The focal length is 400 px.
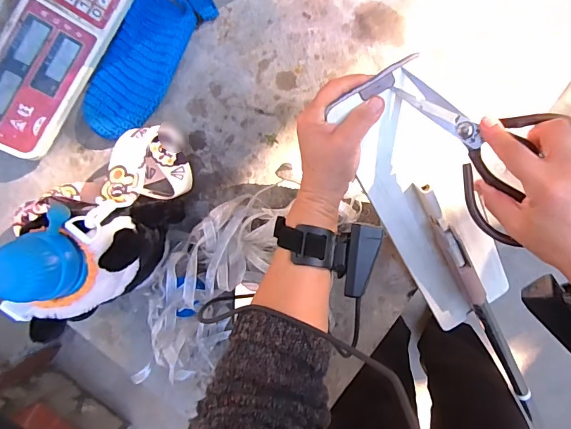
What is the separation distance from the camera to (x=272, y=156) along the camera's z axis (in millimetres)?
529

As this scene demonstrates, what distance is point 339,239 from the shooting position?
374 millimetres

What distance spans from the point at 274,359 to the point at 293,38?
15.47 inches

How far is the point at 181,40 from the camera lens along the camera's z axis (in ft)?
1.75

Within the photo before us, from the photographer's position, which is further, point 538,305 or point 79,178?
point 79,178

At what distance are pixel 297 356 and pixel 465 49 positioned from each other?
1.353 feet

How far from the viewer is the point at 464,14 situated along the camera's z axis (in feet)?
1.52

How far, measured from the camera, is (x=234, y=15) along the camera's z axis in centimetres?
53.2

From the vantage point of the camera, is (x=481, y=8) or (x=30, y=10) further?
(x=30, y=10)

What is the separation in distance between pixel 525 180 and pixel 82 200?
1.710 ft

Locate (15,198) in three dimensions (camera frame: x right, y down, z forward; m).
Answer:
(-0.370, -0.025, 0.612)

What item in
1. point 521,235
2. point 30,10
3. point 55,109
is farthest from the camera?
point 55,109

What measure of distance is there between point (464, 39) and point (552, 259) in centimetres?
31.3

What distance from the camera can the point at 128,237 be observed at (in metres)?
0.46

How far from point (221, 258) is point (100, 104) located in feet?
0.91

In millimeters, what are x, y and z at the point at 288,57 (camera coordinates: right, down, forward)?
(6, -207, 515)

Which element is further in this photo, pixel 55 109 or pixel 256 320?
pixel 55 109

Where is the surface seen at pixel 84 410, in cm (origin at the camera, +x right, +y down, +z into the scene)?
(-58.2, 57.6, 130.3)

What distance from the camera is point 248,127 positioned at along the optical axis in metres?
0.53

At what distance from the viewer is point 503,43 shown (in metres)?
0.46

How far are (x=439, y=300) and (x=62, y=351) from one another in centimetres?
139.4

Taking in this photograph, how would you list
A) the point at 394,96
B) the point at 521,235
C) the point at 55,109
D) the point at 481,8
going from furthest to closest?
the point at 55,109, the point at 481,8, the point at 394,96, the point at 521,235

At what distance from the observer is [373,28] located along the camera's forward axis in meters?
0.49
